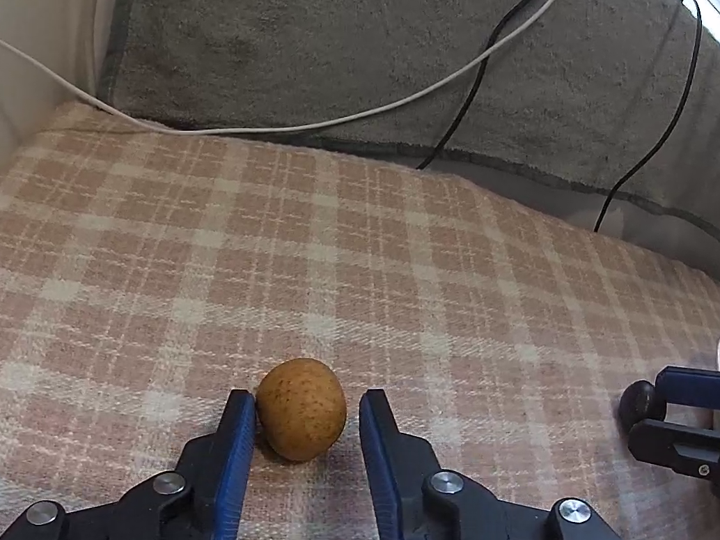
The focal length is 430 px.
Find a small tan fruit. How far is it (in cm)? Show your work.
Location: (302, 405)
Edge pixels: (285, 362), (320, 453)
Span in the image = sqrt((320 - 285)^2 + (453 - 362)^2) = 97 px
True span ≈ 2.8 cm
Distance from the camera = focal length * true span / span in the image = 430 * 2.8 / 97 = 12.4 cm
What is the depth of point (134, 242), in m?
0.16
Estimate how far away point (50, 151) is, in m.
0.18
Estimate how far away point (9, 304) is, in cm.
13.0
